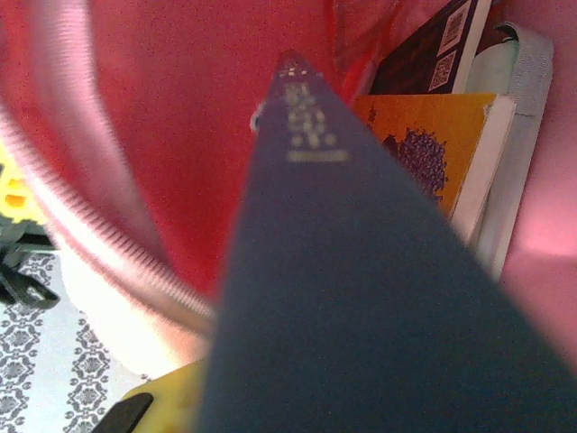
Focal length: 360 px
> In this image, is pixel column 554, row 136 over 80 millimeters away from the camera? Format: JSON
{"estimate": true}
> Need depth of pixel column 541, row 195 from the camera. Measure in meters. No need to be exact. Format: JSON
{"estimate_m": 0.21}
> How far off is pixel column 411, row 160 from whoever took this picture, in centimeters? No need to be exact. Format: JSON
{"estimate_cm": 24}
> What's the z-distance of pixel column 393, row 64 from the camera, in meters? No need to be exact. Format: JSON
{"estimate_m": 0.29}
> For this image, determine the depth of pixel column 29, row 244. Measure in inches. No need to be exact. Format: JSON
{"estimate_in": 8}
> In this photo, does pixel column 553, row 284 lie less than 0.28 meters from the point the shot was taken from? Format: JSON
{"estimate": true}
